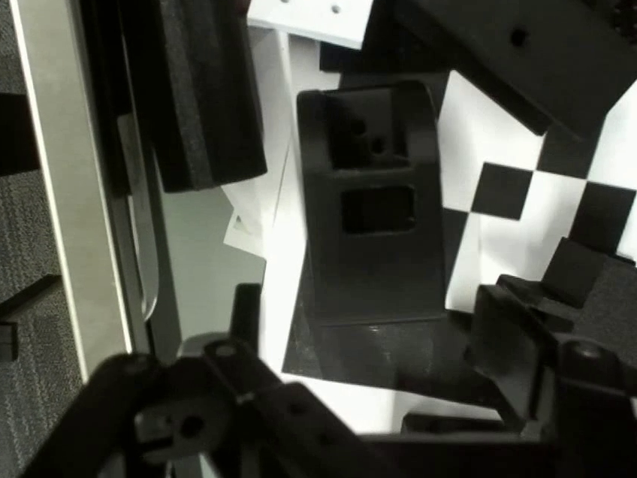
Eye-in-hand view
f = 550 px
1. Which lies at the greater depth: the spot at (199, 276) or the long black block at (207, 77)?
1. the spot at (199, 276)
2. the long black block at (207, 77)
1
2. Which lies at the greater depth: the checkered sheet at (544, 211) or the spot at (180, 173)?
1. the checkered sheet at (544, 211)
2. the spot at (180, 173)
1
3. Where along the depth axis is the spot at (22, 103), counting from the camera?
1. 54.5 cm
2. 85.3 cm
1
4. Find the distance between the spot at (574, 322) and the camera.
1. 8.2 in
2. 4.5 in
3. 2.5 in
1
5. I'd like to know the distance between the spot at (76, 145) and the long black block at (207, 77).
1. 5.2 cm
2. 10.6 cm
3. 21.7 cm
1
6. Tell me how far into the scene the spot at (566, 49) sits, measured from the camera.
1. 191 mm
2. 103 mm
1
